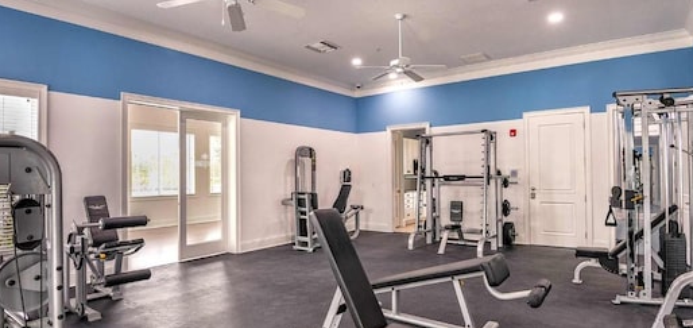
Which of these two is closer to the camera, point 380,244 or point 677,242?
point 677,242

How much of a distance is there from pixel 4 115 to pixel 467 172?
258 inches

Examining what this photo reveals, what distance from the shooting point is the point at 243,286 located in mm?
4369

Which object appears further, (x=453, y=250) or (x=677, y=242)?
(x=453, y=250)

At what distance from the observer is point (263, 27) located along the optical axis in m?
5.36

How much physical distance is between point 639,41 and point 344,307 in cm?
599

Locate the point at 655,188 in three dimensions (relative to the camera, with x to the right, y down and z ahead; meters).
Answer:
(3.68, 0.29, 4.96)

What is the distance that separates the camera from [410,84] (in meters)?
8.09

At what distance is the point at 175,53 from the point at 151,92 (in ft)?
2.23

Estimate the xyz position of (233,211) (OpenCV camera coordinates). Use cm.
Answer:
(-171, 72, 621)

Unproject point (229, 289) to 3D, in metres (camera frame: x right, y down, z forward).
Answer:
(-1.22, 1.31, 4.27)

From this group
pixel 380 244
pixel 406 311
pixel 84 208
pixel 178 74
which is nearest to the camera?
pixel 406 311

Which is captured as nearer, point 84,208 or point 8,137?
point 8,137

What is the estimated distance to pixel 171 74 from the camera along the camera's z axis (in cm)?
546

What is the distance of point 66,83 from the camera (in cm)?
441

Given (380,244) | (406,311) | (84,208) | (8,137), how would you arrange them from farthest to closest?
(380,244) → (84,208) → (406,311) → (8,137)

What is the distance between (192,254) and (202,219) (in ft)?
2.67

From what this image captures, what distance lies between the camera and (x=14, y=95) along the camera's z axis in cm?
403

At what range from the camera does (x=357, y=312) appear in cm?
214

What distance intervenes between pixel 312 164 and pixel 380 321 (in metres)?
5.24

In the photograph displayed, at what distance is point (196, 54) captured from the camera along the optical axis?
5.77 meters

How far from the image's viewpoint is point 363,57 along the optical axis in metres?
6.71

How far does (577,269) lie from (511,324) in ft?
5.82
